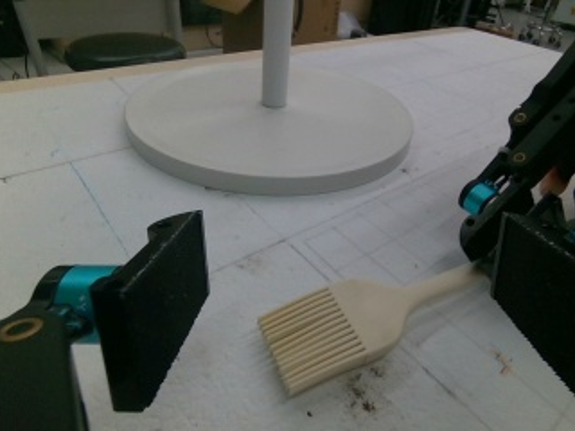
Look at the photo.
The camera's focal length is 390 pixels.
Q: How far off is the spot at <38, 185> from whoever took this picture? In cm, please.
A: 21.8cm
Q: Distance from camera to the spot at <331, 221>: does it exceed 50cm?
A: No
Q: Depth-wise, which is further back, the spot at <272, 117> or the spot at <318, 347>?
A: The spot at <272, 117>
Q: How far do you reckon the spot at <331, 221> is from the spot at <527, 392>? In cm, please.
A: 11.3cm
Q: Find the depth of the spot at <309, 207>. In cm, please.
A: 21.5cm
Q: Less than 20cm from the camera: is that where the spot at <527, 392> is?
A: Yes
Q: how far away is the spot at <70, 207> from the camera in this shot
In cm, please.
A: 20.5cm
